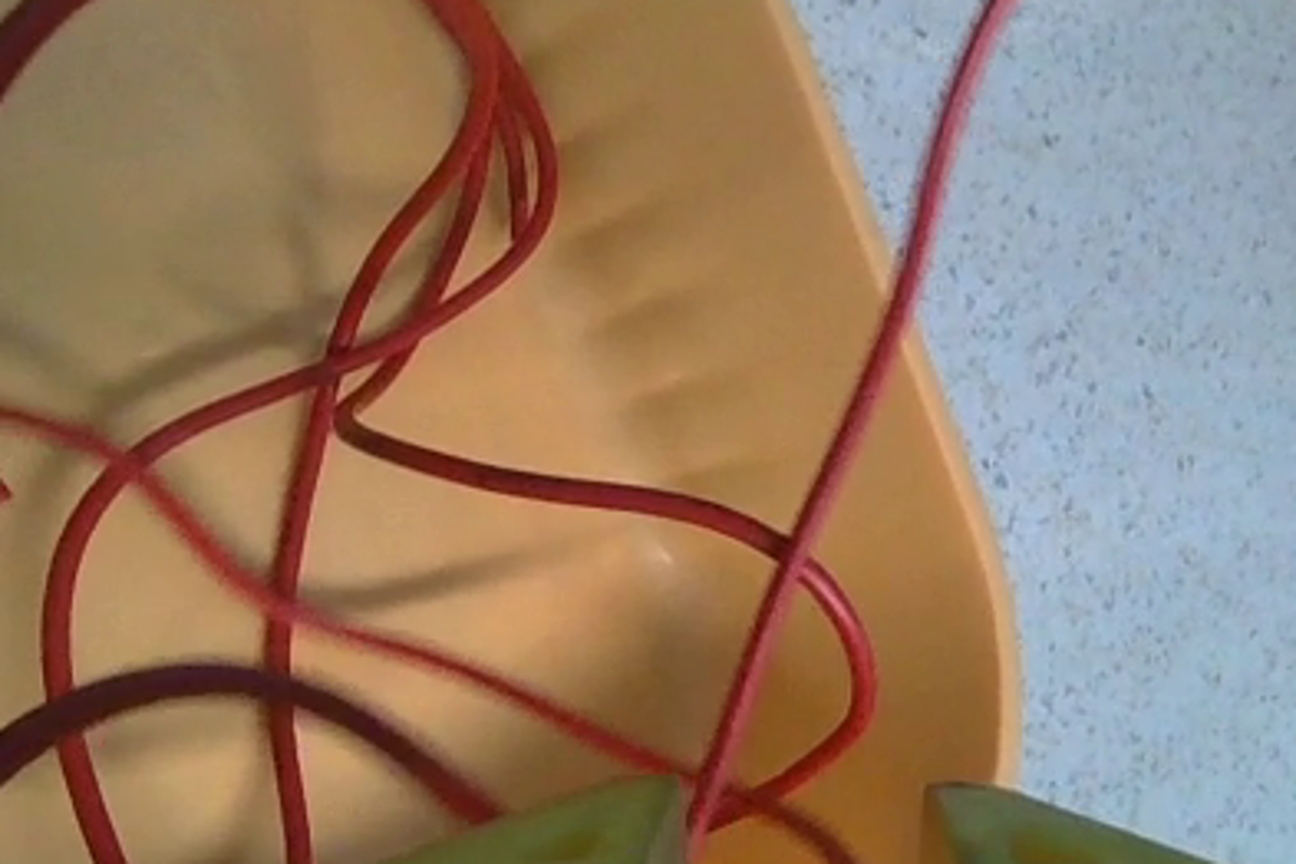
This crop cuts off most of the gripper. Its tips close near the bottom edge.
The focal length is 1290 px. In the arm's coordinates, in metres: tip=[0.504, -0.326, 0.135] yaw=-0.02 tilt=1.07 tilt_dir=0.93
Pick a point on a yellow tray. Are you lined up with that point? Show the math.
Yellow tray: at (179, 189)
Spot straight below the gripper: (181, 821)
Gap right in the image ~ -0.014 m
Gap up in the image ~ 0.087 m
Image right, in the arm's axes = (cos(yaw), sin(yaw)) = (cos(-0.02), sin(-0.02)) = (1.000, -0.020)
Image up, in the arm's axes = (-sin(yaw), cos(yaw)) = (0.020, 1.000)
Move = gap right * image right + gap up * image up = -0.014 * (1.000, -0.020) + 0.087 * (0.020, 1.000) = (-0.012, 0.087) m
Goal = tip + move = (0.504, -0.326) + (-0.012, 0.087) = (0.492, -0.239) m
Distance to move = sqrt((-0.012)**2 + 0.087**2) = 0.088 m
Lined up (within 0.02 m)? 0.088 >= 0.02, so no
